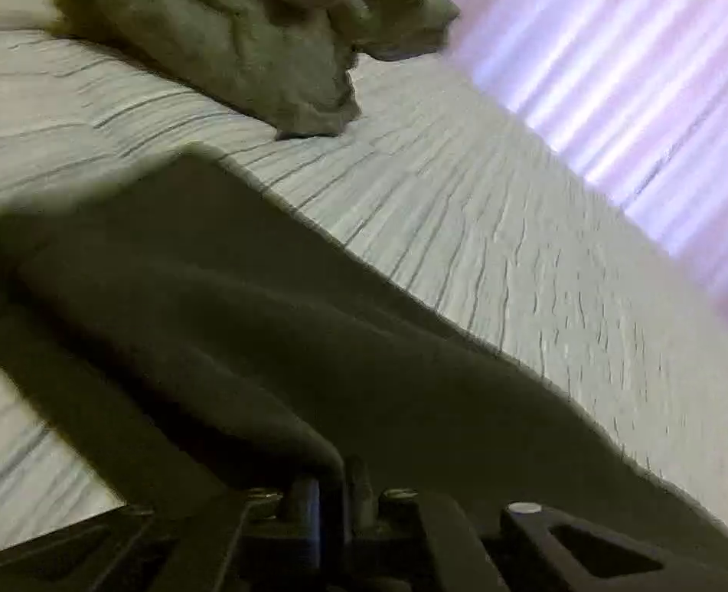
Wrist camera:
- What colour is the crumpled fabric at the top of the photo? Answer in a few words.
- Olive green
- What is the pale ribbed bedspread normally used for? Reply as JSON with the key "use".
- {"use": "covering a bed"}
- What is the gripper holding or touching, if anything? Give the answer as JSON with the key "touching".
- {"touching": "a dark piece of cloth"}
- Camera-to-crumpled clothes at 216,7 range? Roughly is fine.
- 287 mm
